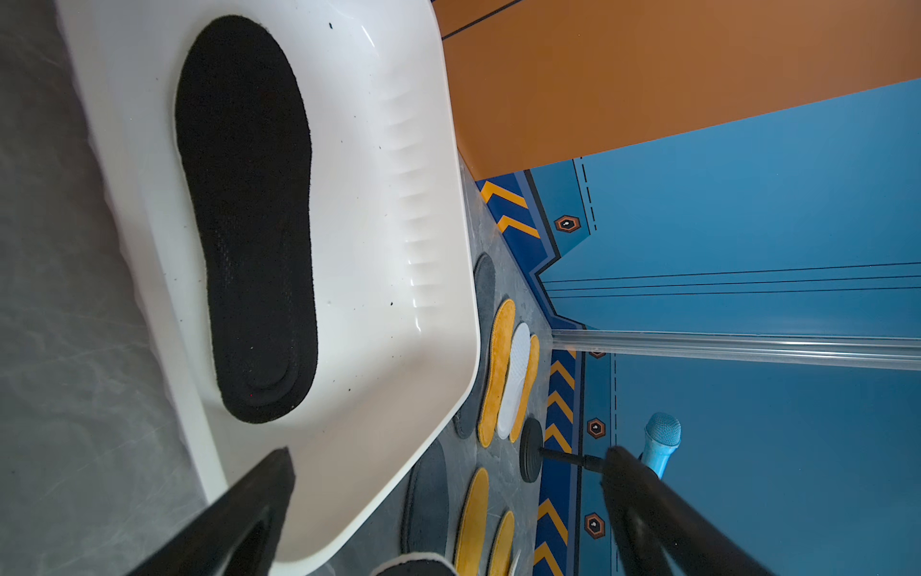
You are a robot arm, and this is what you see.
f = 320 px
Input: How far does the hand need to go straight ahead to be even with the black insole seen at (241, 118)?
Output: ~6.2 in
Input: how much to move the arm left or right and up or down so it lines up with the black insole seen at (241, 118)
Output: 5.1 in left, 3.3 in up
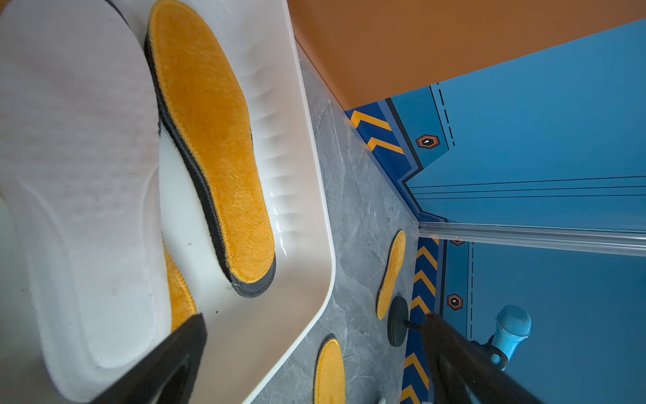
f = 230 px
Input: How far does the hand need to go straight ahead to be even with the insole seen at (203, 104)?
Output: ~5.6 in
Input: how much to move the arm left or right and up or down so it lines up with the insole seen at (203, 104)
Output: 3.8 in left, 2.7 in up
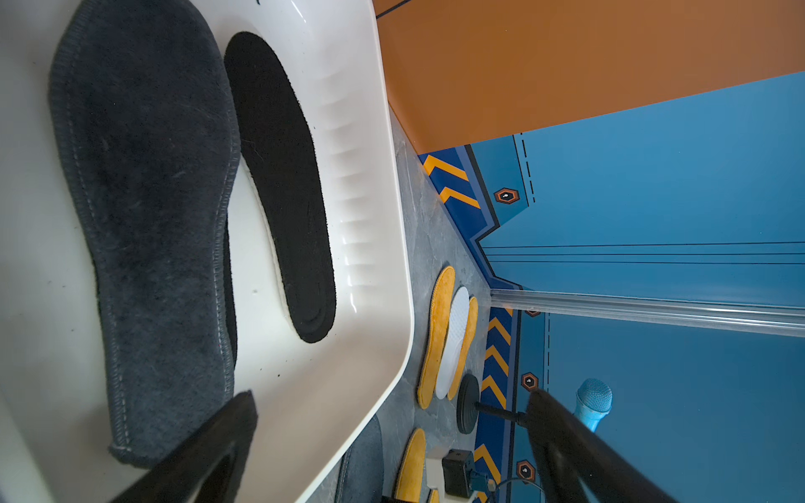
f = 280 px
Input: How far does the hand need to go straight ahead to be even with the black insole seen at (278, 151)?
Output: ~6.9 in
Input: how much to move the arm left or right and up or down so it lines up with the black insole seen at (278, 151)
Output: 3.7 in left, 2.0 in up
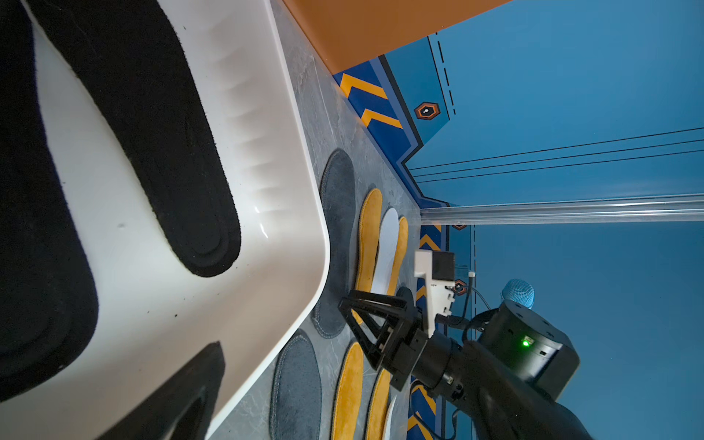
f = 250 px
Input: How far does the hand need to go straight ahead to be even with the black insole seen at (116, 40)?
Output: ~4.9 in
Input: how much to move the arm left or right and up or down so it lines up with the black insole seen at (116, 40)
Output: 5.7 in left, 4.4 in up
